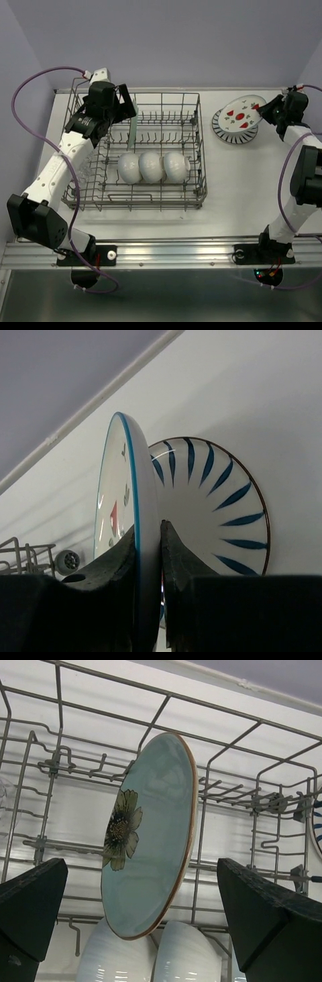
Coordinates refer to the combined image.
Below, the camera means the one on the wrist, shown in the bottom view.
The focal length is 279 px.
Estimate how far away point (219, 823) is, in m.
0.455
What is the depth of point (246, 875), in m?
0.113
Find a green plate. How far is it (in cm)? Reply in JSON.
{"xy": [156, 794], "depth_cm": 27.0}
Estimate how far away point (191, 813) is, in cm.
19.3
